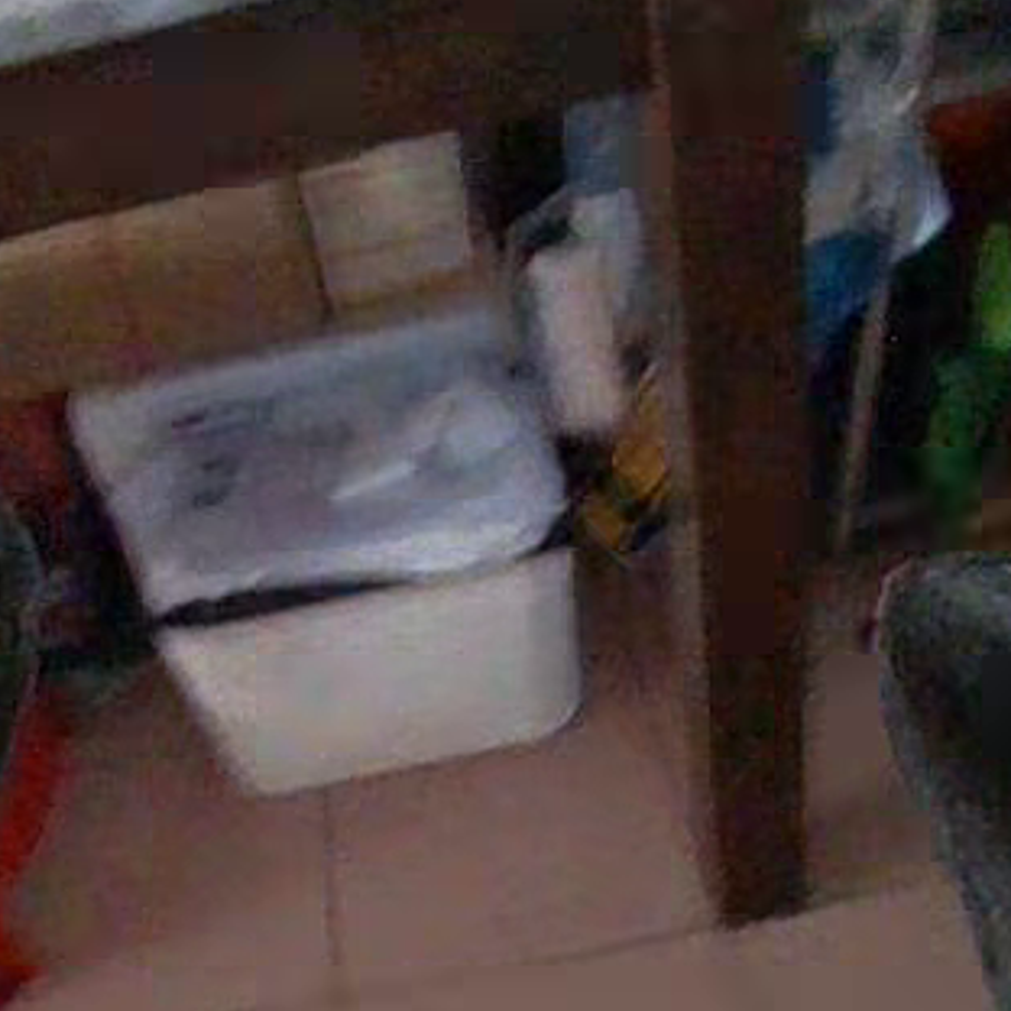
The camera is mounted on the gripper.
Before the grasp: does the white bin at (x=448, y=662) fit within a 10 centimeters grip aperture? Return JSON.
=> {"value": false}
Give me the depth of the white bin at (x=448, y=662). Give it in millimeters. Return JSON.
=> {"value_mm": 1003}
